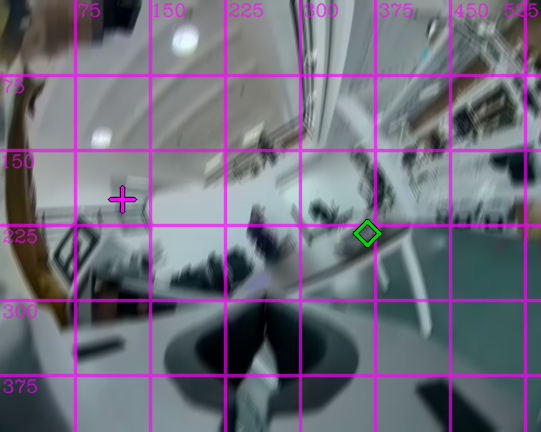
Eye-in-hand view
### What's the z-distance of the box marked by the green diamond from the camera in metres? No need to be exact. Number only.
0.8

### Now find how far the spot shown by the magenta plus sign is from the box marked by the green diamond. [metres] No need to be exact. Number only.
8.5

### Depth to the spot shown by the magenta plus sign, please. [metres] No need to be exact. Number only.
5.5

